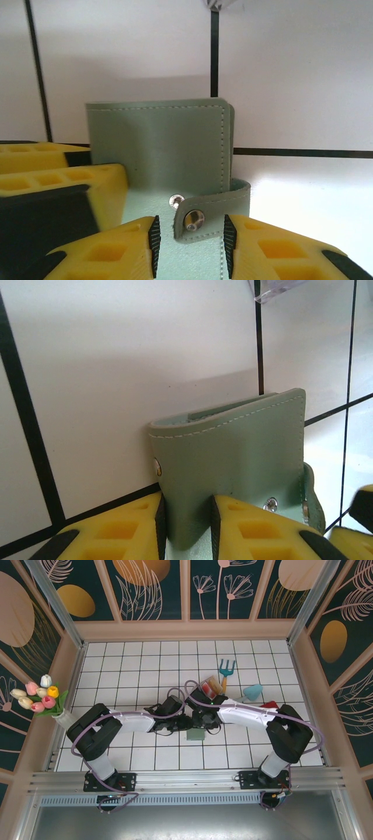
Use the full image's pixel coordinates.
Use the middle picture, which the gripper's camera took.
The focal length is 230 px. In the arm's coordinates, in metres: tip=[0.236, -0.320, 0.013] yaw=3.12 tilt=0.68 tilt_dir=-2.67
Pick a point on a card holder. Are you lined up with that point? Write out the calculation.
Card holder: at (233, 455)
Spot straight below the gripper: (188, 505)
Offset right in the image ≈ 0.014 m
Offset up in the image ≈ 0.021 m
Image right, in the arm's axes = (cos(yaw), sin(yaw)) = (cos(3.12), sin(3.12)) = (-1.000, 0.022)
Image up, in the arm's axes = (-sin(yaw), cos(yaw)) = (-0.022, -1.000)
Move = offset right × image right + offset up × image up = 0.014 × (-1.000, 0.022) + 0.021 × (-0.022, -1.000) = (-0.014, -0.021) m
New position = tip + move = (0.236, -0.320) + (-0.014, -0.021) = (0.222, -0.341) m
Distance to move = √((-0.014)² + (-0.021)²) = 0.025 m
Lined up (within 0.02 m)? 0.025 ≥ 0.02, so no
